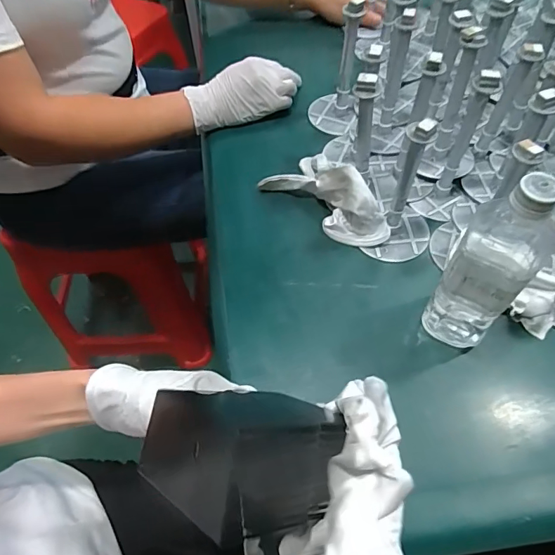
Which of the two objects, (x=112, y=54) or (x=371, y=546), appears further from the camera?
(x=112, y=54)

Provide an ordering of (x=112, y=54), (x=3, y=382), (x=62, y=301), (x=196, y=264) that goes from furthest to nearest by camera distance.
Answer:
(x=196, y=264)
(x=62, y=301)
(x=112, y=54)
(x=3, y=382)

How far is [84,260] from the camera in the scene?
0.866 metres

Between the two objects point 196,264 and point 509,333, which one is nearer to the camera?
point 509,333

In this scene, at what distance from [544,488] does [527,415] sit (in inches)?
2.62

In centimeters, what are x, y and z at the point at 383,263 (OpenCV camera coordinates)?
(12.6, -1.6, 52.8)

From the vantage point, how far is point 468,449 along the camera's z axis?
0.407 m

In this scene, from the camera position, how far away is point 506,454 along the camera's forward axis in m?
0.405

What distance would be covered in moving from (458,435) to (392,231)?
24.6cm

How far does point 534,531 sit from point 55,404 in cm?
42.5

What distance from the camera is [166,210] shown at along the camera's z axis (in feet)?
2.476

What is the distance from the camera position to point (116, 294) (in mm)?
1563

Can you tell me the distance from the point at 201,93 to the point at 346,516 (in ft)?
1.979

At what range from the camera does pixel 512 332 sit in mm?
471

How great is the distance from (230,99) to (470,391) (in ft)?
1.652

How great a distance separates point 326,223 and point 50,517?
430 millimetres

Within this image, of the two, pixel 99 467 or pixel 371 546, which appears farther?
pixel 99 467

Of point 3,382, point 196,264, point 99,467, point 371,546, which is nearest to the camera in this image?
point 371,546

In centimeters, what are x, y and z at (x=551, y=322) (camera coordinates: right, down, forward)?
(29.4, 4.9, 47.1)

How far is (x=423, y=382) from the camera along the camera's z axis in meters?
0.441

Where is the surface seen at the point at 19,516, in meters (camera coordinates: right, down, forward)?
(-0.239, 0.221, 0.392)

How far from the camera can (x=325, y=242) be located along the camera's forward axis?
548 mm

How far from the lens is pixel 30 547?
369 mm
